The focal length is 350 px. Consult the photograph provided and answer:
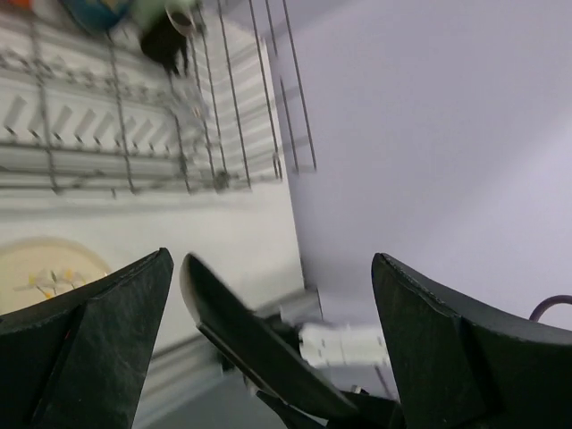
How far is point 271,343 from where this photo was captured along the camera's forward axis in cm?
27.4

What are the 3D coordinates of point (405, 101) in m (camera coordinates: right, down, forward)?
(0.282, -0.270, 0.814)

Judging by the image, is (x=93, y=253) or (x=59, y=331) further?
(x=93, y=253)

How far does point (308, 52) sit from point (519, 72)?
1.665 ft

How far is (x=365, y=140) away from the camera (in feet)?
2.879

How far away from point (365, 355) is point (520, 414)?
58.3 centimetres

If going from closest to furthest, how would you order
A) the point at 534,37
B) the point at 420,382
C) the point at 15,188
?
the point at 420,382 < the point at 15,188 < the point at 534,37

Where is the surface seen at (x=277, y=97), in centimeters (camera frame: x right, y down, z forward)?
(-2.1, -34.2, 100.4)

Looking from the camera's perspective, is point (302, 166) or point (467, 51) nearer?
point (467, 51)

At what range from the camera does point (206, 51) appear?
30.43 inches

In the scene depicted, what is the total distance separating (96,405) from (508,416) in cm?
9.5

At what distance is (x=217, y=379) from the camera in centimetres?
66.6

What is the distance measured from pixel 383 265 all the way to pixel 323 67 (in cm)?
89.9

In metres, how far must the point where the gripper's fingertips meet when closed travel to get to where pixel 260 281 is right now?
0.678

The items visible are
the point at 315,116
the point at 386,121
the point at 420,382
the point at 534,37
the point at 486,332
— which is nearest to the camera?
the point at 486,332

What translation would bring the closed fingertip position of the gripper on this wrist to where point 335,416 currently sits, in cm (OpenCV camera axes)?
(4.6, 14.1, 12.7)

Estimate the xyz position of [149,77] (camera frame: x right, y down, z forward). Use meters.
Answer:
(-0.243, -0.252, 0.626)

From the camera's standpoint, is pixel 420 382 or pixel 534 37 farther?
pixel 534 37

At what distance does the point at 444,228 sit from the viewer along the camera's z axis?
786mm

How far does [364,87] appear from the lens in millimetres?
869

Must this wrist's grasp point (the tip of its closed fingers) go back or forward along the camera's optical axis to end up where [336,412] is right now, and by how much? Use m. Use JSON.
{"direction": "forward", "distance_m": 0.127}

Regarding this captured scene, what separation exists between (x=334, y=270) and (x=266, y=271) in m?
0.216

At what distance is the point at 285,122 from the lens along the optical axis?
1.004 meters

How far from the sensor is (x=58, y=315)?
0.080 meters

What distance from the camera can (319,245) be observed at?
3.204 feet

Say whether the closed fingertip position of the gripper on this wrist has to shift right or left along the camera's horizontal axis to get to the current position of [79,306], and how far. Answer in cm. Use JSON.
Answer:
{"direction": "left", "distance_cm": 4.6}

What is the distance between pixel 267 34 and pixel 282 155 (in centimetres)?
33.6
